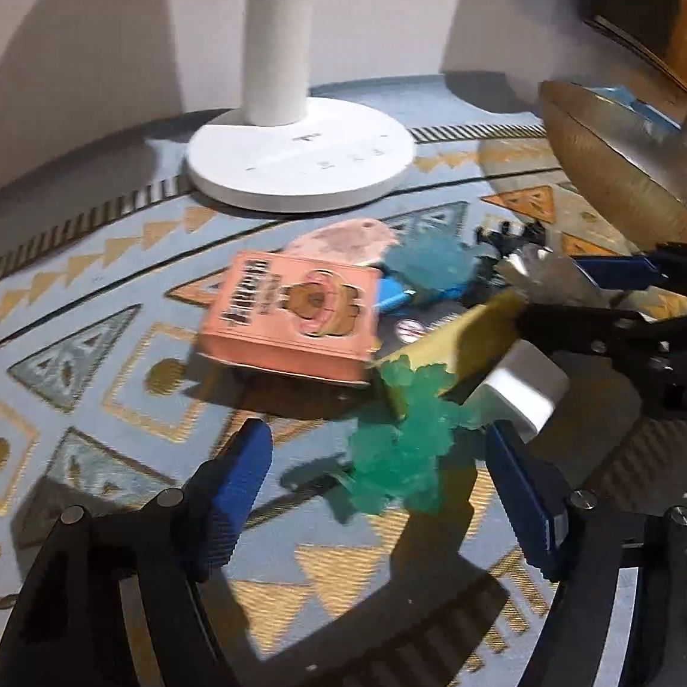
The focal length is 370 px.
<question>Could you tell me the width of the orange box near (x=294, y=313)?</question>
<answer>Around 5.6 centimeters across.</answer>
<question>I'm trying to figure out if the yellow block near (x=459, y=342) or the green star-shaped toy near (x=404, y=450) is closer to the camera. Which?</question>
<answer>The green star-shaped toy is the nearer one.</answer>
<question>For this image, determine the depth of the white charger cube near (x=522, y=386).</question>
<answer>Estimated at 11.8 centimeters.</answer>
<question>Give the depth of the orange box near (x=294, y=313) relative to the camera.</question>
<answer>11.6 centimeters or so.</answer>
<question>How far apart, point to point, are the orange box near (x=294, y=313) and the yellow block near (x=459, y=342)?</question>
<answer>Close to 6.2 centimeters.</answer>
